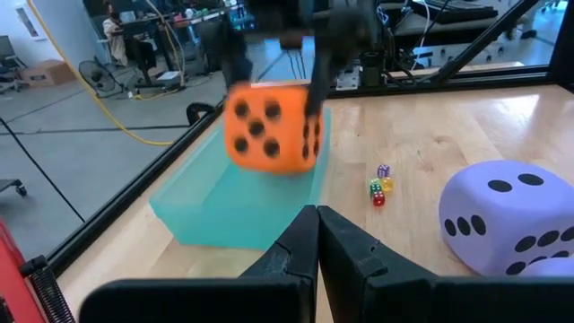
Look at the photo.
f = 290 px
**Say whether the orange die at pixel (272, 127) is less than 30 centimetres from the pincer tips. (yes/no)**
yes

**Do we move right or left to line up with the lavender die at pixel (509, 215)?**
right

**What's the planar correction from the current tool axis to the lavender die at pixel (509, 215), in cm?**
15.4 centimetres to the right and 5.4 centimetres down

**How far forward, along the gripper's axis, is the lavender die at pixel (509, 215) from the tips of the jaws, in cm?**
9.2 centimetres

